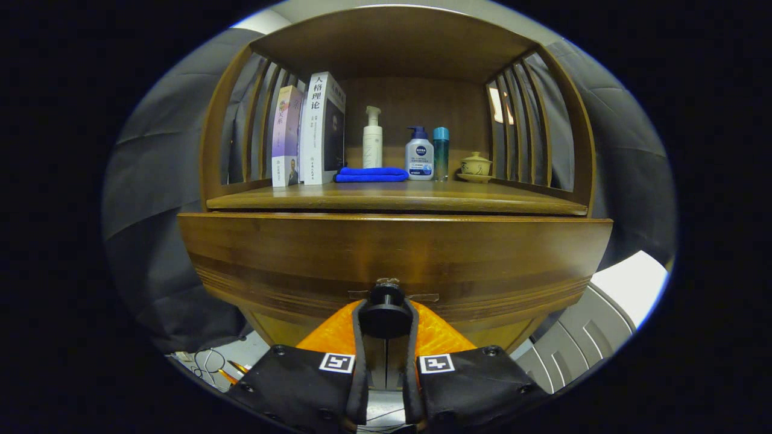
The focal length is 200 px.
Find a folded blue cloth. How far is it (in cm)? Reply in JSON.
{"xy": [371, 175], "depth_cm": 34.7}
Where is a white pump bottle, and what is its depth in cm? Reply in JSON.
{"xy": [373, 140], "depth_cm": 37.7}
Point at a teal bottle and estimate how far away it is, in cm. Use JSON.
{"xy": [441, 152], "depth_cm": 38.8}
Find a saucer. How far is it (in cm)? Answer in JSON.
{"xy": [475, 178], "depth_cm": 40.0}
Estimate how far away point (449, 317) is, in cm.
15.8
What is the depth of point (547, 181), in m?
0.252
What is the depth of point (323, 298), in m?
0.158
